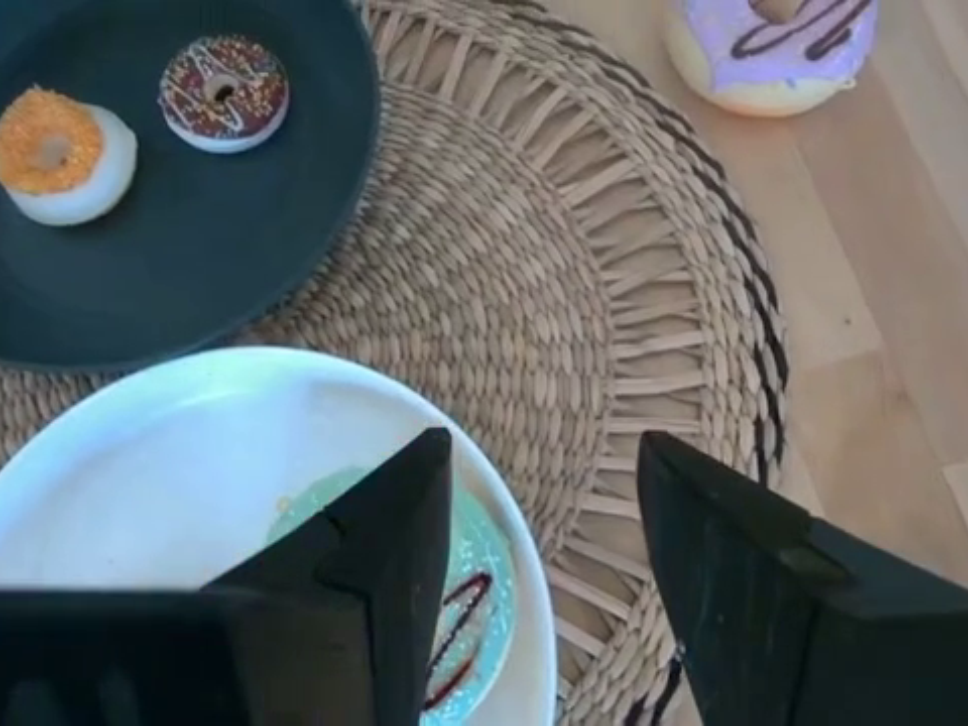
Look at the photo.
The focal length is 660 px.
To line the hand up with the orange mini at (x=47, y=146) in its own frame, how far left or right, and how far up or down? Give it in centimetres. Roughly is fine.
The in-plane displacement from the gripper axis to the orange mini at (x=47, y=146) amounts to 17 cm to the left and 5 cm up.
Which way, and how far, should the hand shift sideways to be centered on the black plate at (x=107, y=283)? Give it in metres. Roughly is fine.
For the black plate at (x=107, y=283): 0.15 m to the left.
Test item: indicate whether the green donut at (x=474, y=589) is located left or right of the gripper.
My answer: left.
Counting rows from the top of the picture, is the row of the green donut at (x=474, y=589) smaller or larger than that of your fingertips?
The row number is larger for the green donut at (x=474, y=589).
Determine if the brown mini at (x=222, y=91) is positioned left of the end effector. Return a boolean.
True
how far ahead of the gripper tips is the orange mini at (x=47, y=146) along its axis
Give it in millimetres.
152 mm in the pointing direction.
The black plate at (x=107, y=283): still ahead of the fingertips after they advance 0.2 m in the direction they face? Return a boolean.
False
